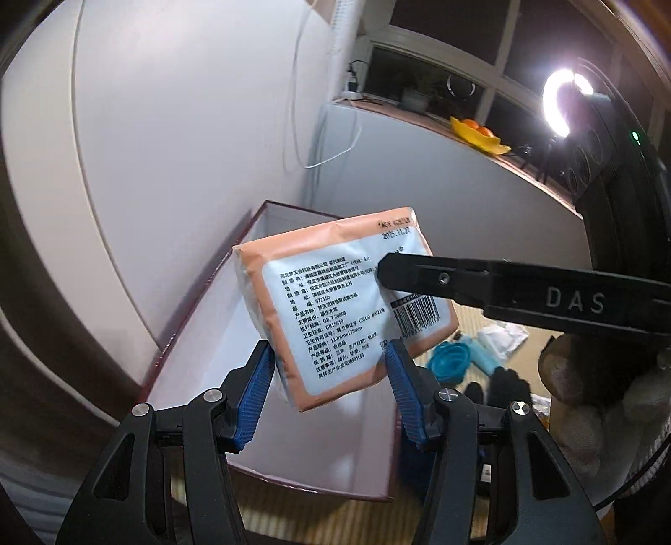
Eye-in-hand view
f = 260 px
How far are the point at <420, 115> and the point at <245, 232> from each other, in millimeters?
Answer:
1023mm
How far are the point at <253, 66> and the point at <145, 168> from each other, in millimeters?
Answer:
157mm
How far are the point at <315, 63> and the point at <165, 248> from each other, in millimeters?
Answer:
418mm
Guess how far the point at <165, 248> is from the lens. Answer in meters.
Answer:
0.16m
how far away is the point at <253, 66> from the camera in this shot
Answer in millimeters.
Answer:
178mm
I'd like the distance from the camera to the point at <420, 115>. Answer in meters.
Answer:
0.91m
